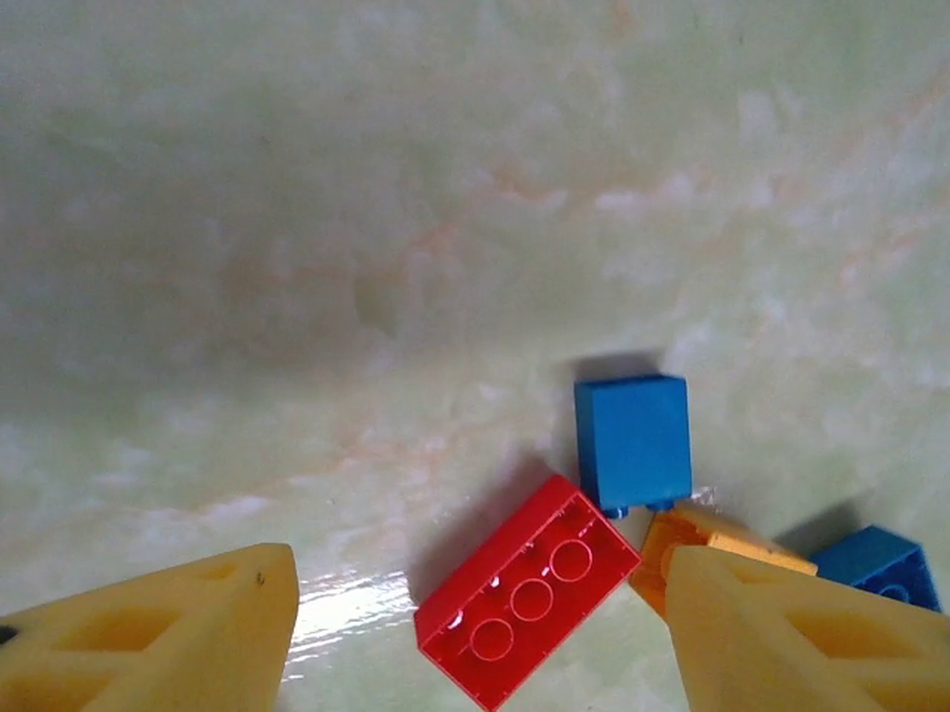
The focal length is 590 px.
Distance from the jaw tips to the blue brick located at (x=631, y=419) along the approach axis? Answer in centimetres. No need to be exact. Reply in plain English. Measured along the approach axis, the fingertips are short of the blue brick located at (x=631, y=419) by 8 centimetres.
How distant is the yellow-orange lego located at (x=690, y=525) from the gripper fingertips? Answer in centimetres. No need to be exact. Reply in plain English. From the end effector fingertips to the yellow-orange lego located at (x=690, y=525) it is 11 centimetres.
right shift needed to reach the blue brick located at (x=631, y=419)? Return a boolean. True
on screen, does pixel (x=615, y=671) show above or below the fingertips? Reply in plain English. In the picture, pixel (x=615, y=671) is below the fingertips.
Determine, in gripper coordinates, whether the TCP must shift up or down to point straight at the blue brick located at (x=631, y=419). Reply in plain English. In the gripper frame, the vertical direction toward the blue brick located at (x=631, y=419) is down.
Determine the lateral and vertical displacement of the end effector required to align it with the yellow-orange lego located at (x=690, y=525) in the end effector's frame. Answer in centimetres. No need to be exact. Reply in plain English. In the gripper's own frame, pointing the fingers straight at the yellow-orange lego located at (x=690, y=525) calls for a shift of 7 centimetres right and 6 centimetres down.
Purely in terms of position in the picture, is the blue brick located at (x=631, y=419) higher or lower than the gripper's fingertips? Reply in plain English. In the picture, the blue brick located at (x=631, y=419) appears higher than the gripper's fingertips.
